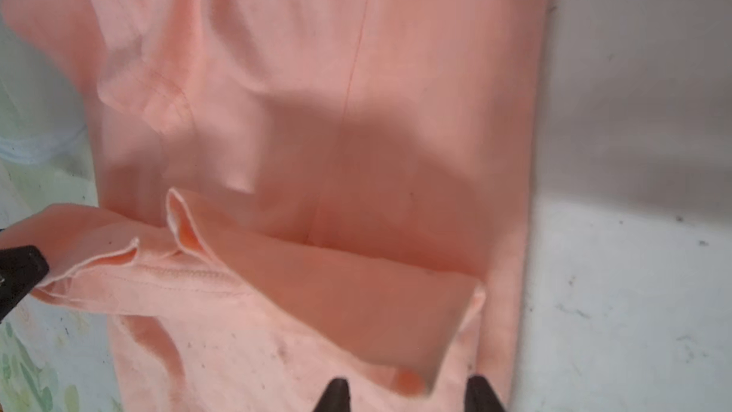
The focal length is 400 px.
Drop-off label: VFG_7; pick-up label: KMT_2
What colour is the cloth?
Peach pink
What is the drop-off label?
VFG_7
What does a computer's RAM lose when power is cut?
Its stored data
To line the tool tip up with the shirt located at (309, 8), do you move up or down in the image?
Up
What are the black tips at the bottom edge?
They look like the tips of a gripper's fingers.
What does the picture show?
A close view from above of a piece of fabric, partly folded over, lying on a pale surface with dark gripper tips at the edges.
